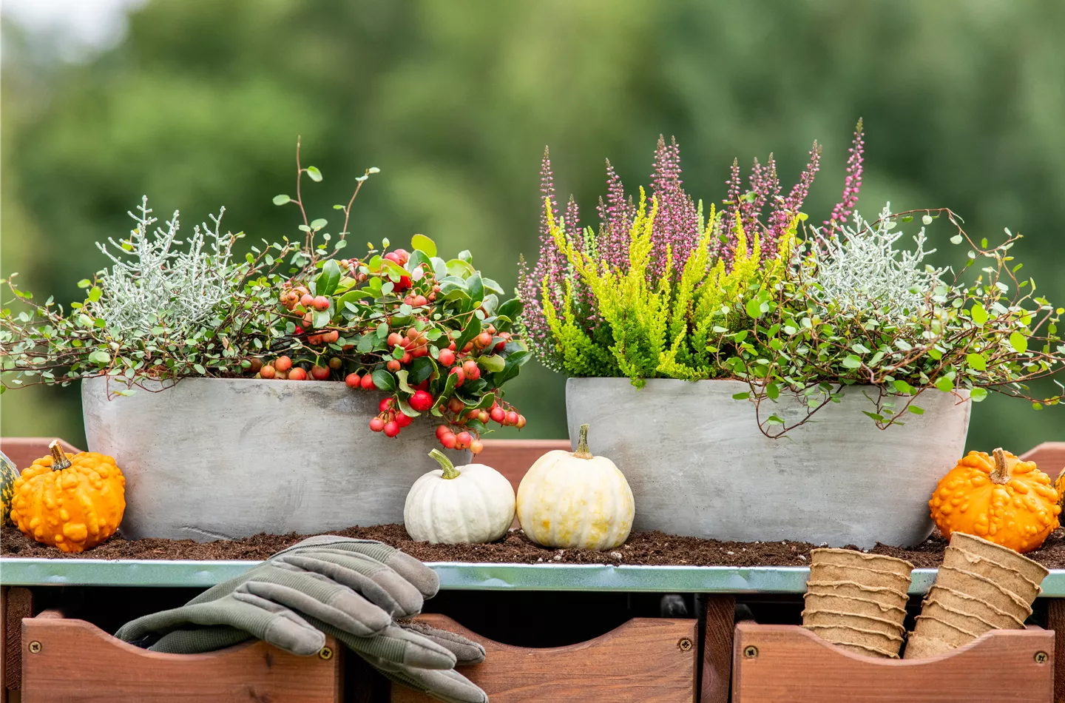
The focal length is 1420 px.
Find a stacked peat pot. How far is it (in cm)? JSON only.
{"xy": [975, 596], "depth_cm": 103.6}
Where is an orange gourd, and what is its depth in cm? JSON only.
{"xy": [69, 499], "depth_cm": 109.5}
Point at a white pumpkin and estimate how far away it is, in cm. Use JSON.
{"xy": [575, 501], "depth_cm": 108.9}
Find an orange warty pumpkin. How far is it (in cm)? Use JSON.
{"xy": [997, 501], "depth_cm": 111.4}
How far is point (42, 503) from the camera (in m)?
1.101
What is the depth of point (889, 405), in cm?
111.8
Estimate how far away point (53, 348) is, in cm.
114.5
